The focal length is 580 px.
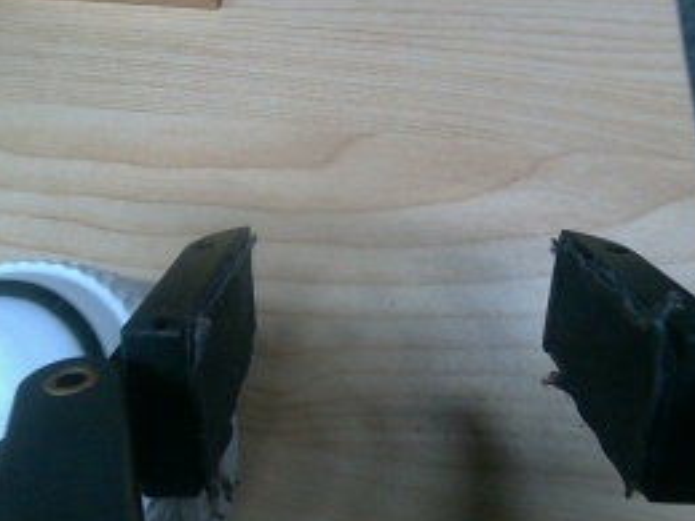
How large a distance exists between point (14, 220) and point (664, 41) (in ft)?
0.642

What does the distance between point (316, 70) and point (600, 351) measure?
125mm

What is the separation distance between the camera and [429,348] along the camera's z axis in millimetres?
135

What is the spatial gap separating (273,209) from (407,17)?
0.267ft

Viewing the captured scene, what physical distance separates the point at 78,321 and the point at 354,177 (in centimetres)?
8.5

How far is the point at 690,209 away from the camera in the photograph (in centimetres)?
14.8

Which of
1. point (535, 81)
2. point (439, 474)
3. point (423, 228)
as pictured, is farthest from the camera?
point (535, 81)

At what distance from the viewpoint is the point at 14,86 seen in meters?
0.179

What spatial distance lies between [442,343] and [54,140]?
0.125 meters

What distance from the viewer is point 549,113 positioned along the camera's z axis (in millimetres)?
164

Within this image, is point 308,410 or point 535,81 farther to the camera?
point 535,81

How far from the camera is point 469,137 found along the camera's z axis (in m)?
0.161

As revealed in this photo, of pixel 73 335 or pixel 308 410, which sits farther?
pixel 308 410

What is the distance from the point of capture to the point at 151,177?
0.526ft

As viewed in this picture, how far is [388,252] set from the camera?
14.6 cm

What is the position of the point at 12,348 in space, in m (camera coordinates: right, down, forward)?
(-0.052, 0.014, 0.089)

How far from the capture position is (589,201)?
15.0 cm

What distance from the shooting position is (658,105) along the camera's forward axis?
16.4 centimetres

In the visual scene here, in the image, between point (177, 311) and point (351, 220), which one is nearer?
point (177, 311)

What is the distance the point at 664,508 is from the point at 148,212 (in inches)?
5.43

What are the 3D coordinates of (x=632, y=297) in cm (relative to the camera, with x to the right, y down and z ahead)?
(3.8, 0.5, 7.7)

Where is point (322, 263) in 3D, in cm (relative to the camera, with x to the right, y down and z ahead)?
(-0.6, 0.1, 14.6)

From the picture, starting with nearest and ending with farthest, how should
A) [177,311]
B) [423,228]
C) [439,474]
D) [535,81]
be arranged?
[177,311]
[439,474]
[423,228]
[535,81]
